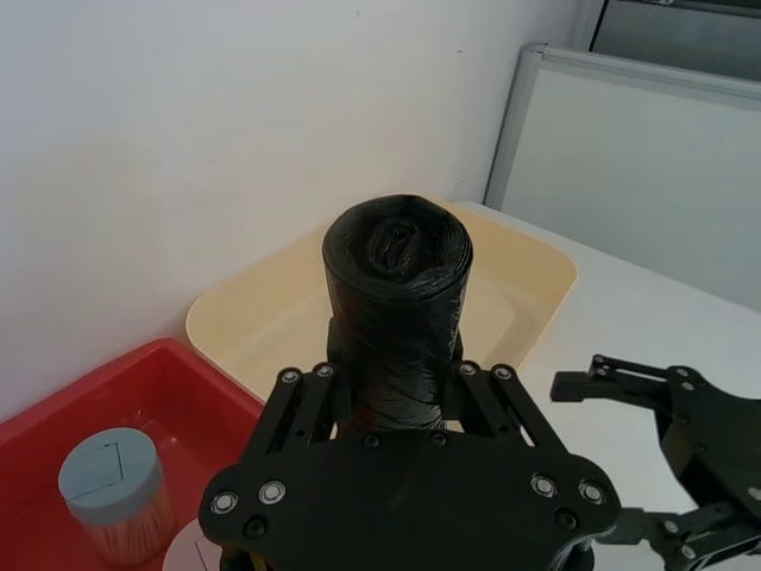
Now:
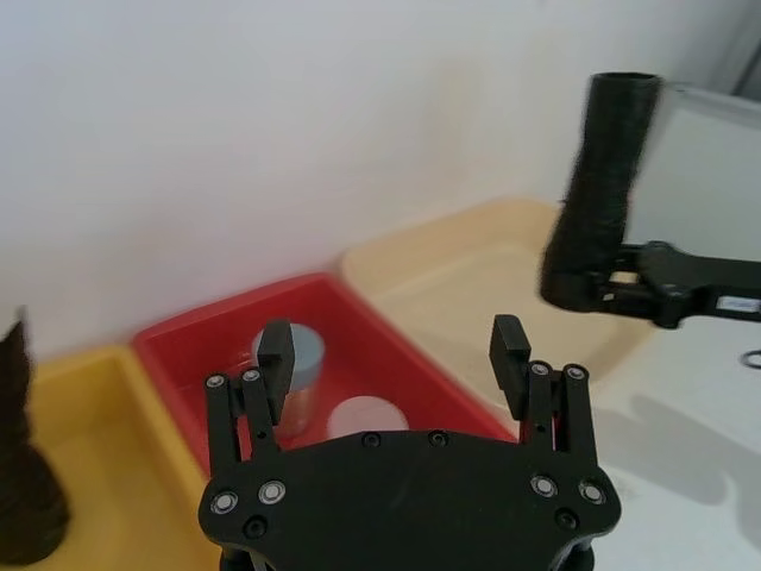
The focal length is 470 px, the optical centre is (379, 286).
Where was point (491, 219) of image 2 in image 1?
hidden
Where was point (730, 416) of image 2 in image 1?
hidden
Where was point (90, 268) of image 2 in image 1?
out of view
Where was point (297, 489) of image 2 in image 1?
on the gripper
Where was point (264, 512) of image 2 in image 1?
on the gripper
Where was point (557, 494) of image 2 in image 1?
on the gripper
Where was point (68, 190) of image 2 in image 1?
out of view
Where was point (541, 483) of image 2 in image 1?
on the gripper
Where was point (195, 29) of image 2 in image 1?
out of view
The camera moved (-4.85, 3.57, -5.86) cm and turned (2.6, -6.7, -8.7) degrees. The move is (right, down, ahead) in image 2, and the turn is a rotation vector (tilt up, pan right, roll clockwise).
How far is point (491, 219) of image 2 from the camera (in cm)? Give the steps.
Same point in image 1: hidden, so can't triangulate
Estimated depth ≈ 68.8 cm
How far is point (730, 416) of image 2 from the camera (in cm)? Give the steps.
Same point in image 1: hidden, so can't triangulate
Estimated depth ≈ 56.0 cm
